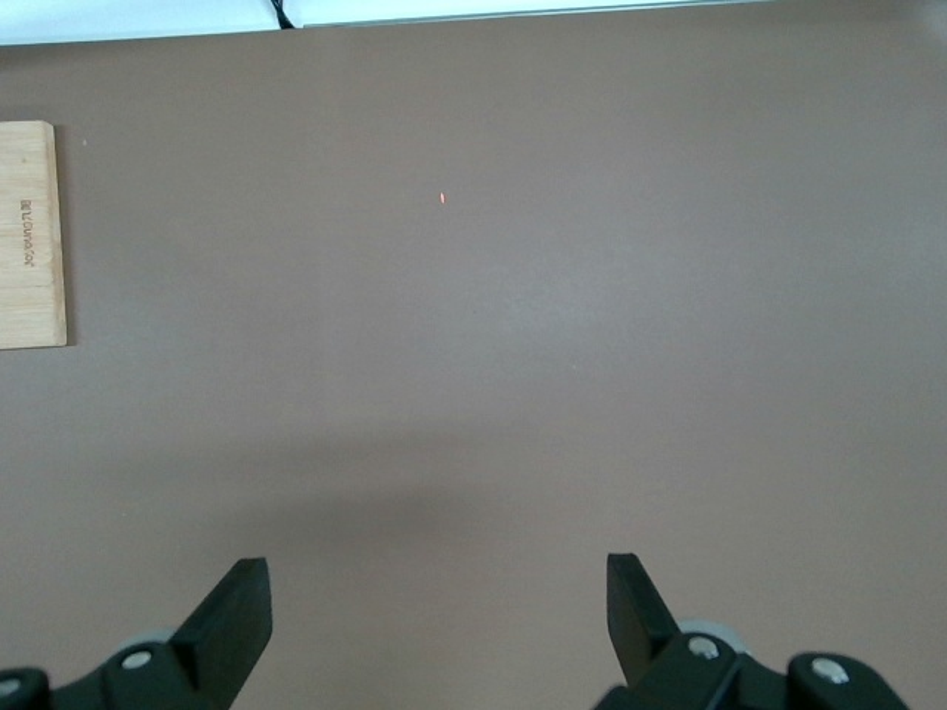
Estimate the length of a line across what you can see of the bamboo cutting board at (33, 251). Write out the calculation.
True span ≈ 24.1 cm
Edges: (33, 122), (33, 346)
Apparent span = 346 − 122 = 224 px
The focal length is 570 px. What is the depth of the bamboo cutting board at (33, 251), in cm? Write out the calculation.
Distance = focal length × true span ÷ apparent span = 570 × 24.1 ÷ 224 = 61.3 cm
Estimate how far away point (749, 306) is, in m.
0.62
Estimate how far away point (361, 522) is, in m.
0.62
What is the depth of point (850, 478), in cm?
62.4
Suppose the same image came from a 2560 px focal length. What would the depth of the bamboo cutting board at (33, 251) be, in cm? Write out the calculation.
Distance = focal length × true span ÷ apparent span = 2560 × 24.1 ÷ 224 = 275.4 cm
